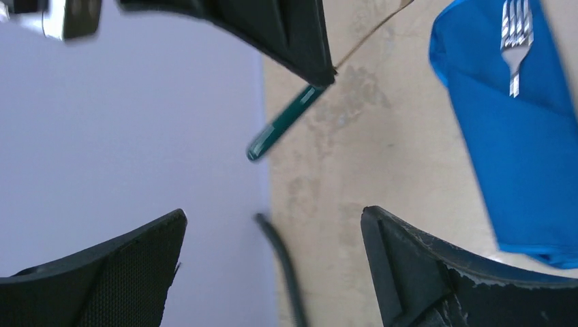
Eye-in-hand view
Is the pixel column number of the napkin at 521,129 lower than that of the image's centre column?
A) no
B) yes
A
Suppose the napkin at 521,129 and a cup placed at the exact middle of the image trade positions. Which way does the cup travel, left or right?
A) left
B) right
B
